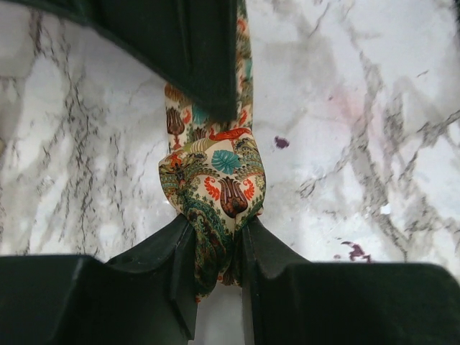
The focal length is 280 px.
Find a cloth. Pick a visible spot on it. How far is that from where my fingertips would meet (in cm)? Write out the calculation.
Where the fingertips would meet: pixel (219, 211), depth: about 14.9 cm
Cloth: pixel (211, 172), depth: about 11.7 cm
Ahead = object depth - fingertip depth = 11.7 - 14.9 = -3.2 cm
Right of the fingertips: about -0.2 cm
Down from the fingertips: about -2.0 cm
Straight-line distance = sqrt(ahead^2 + right^2 + down^2) = sqrt((-3.2)^2 + (-0.2)^2 + (-2.0)^2) = 3.8 cm
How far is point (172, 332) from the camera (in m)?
0.082
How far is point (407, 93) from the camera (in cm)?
19.9
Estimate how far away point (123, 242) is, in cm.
15.4
